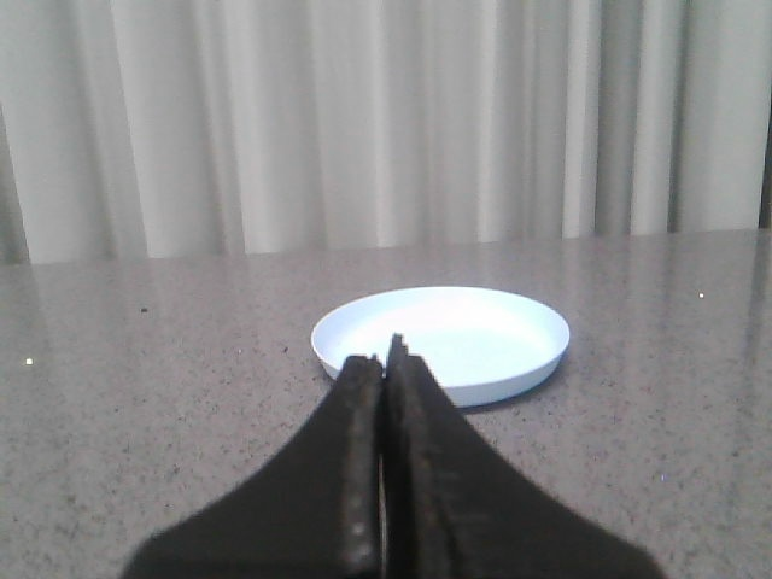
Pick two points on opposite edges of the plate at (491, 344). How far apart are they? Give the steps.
Physical span: about 17.4 cm
Opposite edges: (313, 346), (566, 346)
Span in pixels = 566 - 313 = 253 px
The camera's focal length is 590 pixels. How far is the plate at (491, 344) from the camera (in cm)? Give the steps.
Distance = focal length * physical span / span in pixels = 590 * 17.4 / 253 = 40.6 cm
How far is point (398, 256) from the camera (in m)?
0.724
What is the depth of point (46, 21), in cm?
71.0
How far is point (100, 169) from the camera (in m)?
0.771
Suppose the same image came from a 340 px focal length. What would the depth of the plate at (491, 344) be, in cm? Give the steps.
Distance = focal length * physical span / span in pixels = 340 * 17.4 / 253 = 23.4 cm
